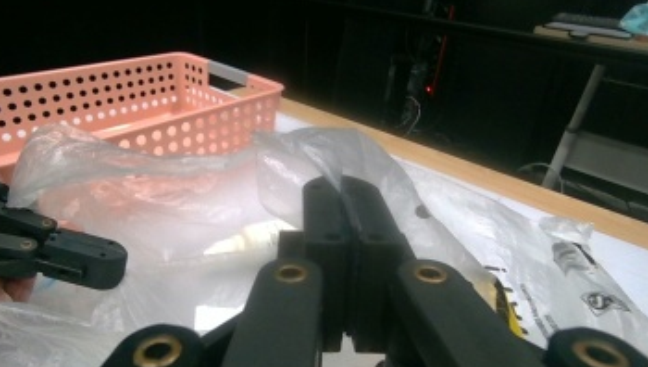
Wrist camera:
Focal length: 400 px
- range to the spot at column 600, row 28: 1111 millimeters
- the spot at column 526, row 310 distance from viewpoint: 286 millimeters
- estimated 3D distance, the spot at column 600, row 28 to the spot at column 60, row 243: 1333 millimeters
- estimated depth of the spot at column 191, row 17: 1366 millimeters
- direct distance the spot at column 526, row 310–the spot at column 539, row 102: 1529 millimeters
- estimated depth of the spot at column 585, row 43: 916 millimeters
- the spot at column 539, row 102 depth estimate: 1594 millimeters
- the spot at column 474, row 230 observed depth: 362 millimeters
